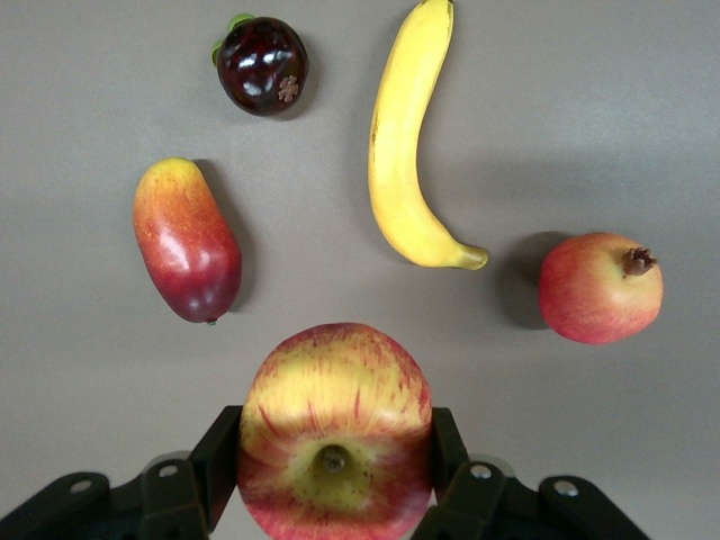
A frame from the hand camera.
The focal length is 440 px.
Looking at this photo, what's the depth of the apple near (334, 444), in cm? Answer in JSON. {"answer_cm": 13.6}
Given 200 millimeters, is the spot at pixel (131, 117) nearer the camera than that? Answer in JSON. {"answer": false}
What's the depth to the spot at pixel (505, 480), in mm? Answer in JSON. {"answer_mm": 110}
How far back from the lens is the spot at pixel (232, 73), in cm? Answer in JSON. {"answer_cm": 27.5}
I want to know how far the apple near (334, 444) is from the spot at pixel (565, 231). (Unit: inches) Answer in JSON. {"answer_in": 10.9}
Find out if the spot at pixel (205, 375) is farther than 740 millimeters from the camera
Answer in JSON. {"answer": false}
